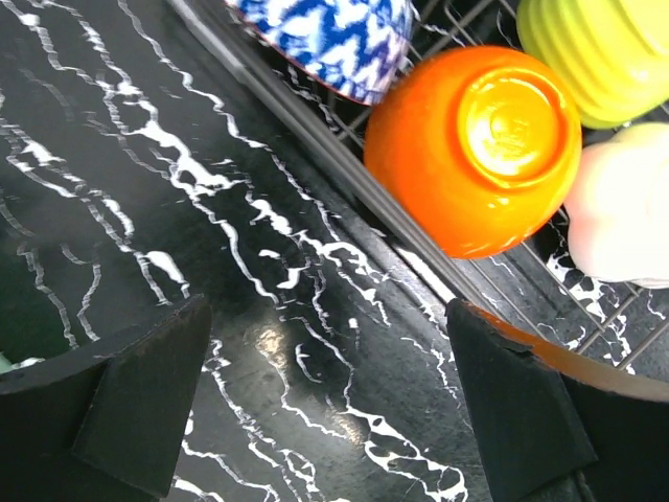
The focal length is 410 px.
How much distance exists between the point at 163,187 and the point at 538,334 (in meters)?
0.257

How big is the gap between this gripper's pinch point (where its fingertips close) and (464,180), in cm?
8.9

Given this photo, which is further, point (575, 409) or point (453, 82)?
point (453, 82)

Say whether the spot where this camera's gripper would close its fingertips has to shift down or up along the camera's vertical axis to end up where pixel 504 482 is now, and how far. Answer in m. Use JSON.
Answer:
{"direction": "down", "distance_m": 0.039}

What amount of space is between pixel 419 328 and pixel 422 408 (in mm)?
52

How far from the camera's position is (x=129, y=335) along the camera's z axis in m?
0.103

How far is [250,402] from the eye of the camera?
0.838ft

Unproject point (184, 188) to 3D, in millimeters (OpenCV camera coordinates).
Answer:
(-93, -41, 250)

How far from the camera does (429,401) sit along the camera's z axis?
10.33 inches

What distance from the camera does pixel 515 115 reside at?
0.183m

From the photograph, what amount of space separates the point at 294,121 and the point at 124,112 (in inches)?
4.07

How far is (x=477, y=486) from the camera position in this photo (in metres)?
0.266

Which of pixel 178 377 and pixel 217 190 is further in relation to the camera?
pixel 217 190

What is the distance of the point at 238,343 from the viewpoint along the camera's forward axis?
0.834 ft

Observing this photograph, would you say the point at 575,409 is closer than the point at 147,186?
Yes

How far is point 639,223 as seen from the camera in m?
0.209

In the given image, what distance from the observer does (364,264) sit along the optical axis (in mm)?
258

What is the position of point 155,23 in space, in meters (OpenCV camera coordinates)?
(-0.111, -0.142, 0.247)

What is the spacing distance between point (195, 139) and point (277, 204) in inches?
2.51

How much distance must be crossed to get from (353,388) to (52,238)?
0.681 feet

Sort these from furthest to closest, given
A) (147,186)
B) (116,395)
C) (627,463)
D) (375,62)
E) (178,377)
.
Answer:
(147,186), (375,62), (178,377), (116,395), (627,463)

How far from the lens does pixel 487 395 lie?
0.375ft

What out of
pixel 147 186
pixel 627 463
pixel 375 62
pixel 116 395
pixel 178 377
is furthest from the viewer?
pixel 147 186

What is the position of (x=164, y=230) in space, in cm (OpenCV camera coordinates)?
(-10.5, -1.5, 25.0)

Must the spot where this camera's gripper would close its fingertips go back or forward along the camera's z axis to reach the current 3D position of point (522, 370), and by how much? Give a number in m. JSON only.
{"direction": "back", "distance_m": 0.055}

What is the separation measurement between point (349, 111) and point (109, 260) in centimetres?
17.5

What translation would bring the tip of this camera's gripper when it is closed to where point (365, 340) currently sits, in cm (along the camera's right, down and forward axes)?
(2.0, 3.5, 11.0)
